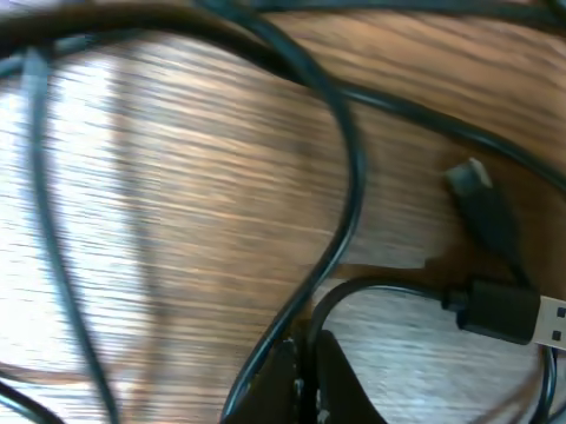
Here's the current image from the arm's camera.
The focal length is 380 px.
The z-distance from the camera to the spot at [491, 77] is 8.5 centimeters.
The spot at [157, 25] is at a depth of 7.5 centimeters.
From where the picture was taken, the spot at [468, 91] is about 8.6 centimeters away.
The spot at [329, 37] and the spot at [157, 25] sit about 3.4 centimeters from each other.
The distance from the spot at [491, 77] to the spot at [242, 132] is 5.9 centimeters.
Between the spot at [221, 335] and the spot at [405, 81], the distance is 7.6 centimeters.
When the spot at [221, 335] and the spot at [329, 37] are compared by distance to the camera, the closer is the spot at [329, 37].
